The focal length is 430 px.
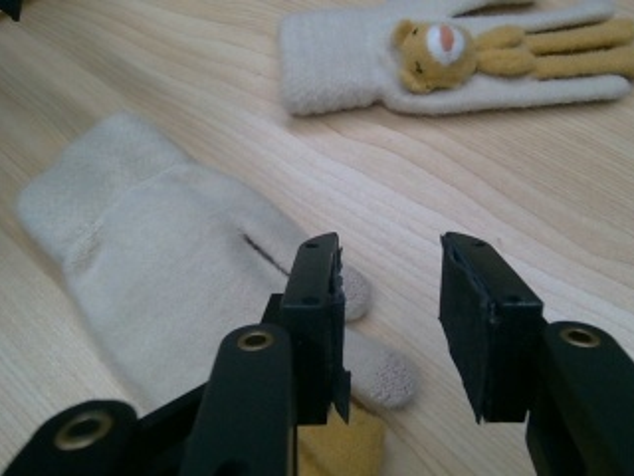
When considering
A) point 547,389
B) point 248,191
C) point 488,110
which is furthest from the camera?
point 488,110

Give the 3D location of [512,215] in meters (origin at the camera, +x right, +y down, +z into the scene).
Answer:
(0.092, -0.011, 0.196)

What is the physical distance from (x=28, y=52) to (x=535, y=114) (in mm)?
304

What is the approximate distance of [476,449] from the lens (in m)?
0.155

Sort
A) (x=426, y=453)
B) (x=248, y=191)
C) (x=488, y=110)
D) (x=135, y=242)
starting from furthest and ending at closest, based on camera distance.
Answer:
(x=488, y=110) → (x=248, y=191) → (x=135, y=242) → (x=426, y=453)

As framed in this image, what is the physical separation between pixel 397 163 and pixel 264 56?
0.109 metres

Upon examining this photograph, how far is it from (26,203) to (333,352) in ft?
0.627

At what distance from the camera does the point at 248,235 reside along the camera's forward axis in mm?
183

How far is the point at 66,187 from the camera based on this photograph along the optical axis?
0.205 meters

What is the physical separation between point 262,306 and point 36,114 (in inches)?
7.48

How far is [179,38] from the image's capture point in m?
0.273

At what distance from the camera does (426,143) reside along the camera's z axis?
0.719 feet

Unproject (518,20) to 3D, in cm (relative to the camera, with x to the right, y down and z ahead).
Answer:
(11.5, -12.4, 23.5)

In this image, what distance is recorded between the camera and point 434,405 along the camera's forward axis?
0.163m

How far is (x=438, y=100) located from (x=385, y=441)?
0.164 metres

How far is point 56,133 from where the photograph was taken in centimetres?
24.7

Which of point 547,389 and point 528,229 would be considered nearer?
point 547,389

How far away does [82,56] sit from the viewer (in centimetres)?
27.4

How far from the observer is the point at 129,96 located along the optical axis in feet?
0.835

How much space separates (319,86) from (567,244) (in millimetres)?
142

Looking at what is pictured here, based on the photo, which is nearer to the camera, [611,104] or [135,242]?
[135,242]

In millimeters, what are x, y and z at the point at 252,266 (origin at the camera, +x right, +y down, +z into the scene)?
(-25, 11, 173)
